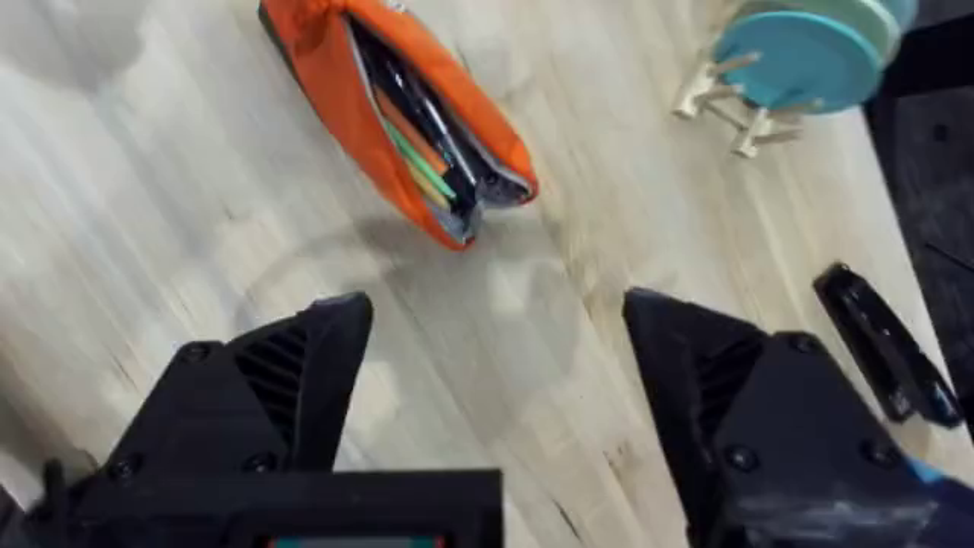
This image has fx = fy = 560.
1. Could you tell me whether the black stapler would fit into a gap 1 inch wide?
nope
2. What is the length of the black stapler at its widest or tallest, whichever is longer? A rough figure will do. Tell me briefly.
Along its longest axis, the black stapler measures 7 inches.
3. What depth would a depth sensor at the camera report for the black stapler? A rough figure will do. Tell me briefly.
Measured from the camera, the black stapler is 21 inches away.
